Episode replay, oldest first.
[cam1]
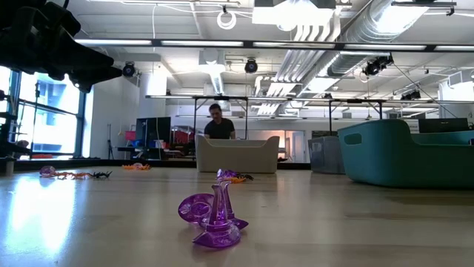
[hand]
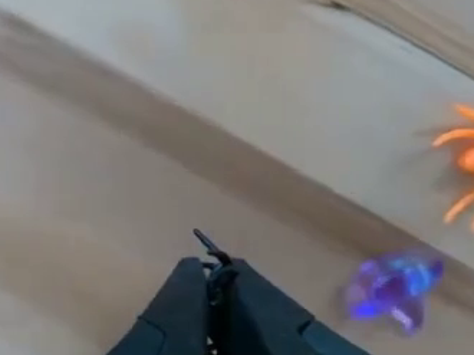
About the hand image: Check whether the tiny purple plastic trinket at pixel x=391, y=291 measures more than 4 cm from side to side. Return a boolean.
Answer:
false
